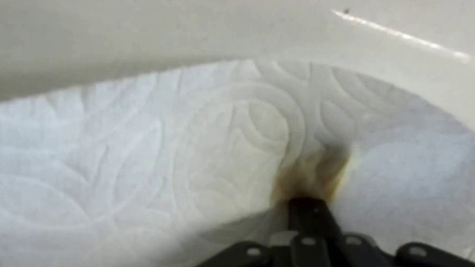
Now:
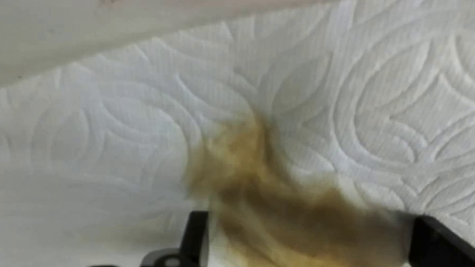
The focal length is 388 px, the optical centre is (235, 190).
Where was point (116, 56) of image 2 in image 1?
out of view
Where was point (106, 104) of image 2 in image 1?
out of view
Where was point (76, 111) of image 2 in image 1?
out of view
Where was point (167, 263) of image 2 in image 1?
on the gripper
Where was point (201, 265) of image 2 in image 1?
on the gripper
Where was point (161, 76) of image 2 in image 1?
out of view
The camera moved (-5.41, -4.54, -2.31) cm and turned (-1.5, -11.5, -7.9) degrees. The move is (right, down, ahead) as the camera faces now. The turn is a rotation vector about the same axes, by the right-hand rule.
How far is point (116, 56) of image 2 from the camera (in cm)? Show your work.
Match in image 1: out of view, so can't triangulate
Depth ≈ 12.4 cm
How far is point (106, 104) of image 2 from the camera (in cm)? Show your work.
Match in image 1: out of view, so can't triangulate
Depth ≈ 13.5 cm
